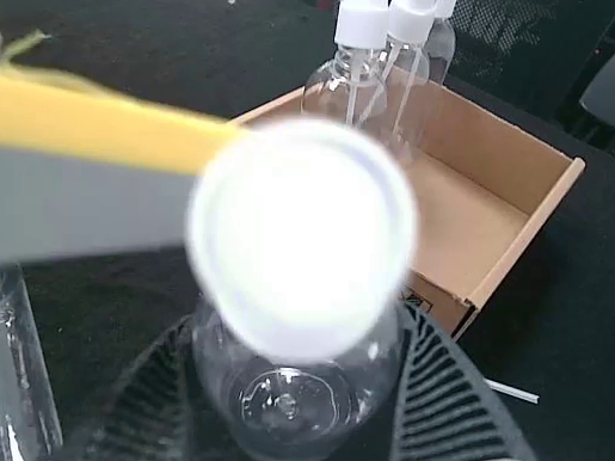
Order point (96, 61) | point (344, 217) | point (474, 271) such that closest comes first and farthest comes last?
1. point (344, 217)
2. point (474, 271)
3. point (96, 61)

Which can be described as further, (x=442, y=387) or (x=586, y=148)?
(x=586, y=148)

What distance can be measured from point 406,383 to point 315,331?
24 millimetres

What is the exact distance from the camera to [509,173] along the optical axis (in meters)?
0.335

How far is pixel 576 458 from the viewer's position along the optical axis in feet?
0.776

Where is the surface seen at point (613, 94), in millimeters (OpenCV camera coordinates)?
(373, -165, 653)

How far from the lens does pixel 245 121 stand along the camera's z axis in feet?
0.925

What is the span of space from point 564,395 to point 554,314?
0.048 meters

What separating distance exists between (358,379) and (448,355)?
1.8 centimetres

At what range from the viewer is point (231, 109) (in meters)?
0.364

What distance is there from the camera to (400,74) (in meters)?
0.281

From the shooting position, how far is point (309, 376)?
0.105 m

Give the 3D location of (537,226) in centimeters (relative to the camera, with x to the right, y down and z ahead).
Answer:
(11.0, -0.2, 25.7)

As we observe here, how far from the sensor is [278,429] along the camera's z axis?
4.17 inches

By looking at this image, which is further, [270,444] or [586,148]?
[586,148]

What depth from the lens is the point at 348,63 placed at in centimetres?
23.9

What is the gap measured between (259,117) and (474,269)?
0.144m

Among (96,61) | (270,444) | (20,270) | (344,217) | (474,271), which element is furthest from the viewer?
(96,61)

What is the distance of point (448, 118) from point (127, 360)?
0.237 m

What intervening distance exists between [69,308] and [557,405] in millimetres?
230

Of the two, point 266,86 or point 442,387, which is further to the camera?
point 266,86

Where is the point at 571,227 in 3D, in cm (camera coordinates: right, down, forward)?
(16.6, -0.2, 33.8)

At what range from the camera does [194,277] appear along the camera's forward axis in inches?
10.70
